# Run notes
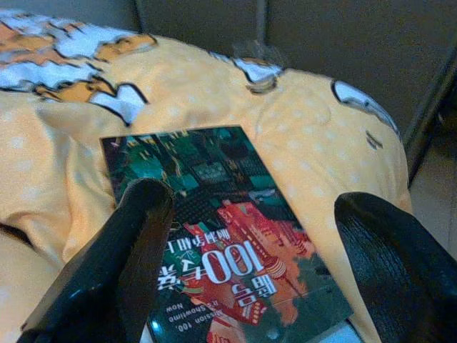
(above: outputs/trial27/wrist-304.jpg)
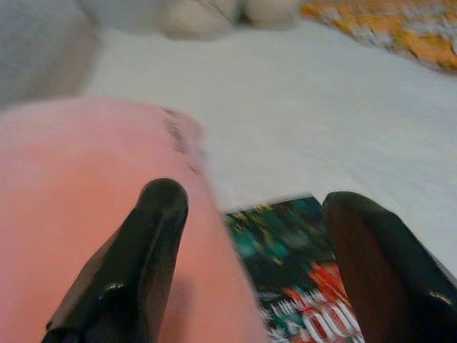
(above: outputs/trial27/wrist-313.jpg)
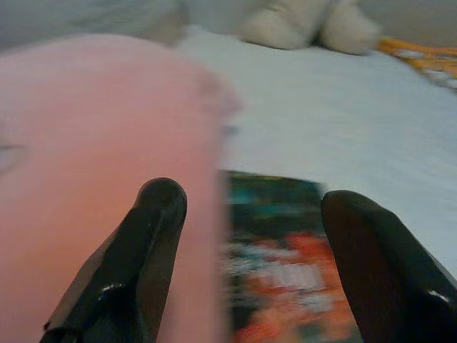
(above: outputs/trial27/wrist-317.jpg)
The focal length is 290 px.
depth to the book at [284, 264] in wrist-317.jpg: 0.25 m
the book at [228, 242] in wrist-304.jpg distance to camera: 0.22 m
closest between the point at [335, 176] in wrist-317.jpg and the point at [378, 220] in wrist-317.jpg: The point at [378, 220] in wrist-317.jpg
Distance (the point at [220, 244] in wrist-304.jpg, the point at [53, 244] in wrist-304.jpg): 0.11 m
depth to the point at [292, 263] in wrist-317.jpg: 0.25 m
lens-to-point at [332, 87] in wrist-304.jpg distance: 0.39 m
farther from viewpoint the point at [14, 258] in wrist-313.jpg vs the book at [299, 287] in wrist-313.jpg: The book at [299, 287] in wrist-313.jpg
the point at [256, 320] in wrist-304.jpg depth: 0.19 m
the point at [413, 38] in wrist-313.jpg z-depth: 0.78 m
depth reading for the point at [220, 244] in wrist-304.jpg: 0.21 m
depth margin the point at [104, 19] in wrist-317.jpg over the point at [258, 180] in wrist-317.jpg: 0.19 m
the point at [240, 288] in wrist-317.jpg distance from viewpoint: 0.22 m
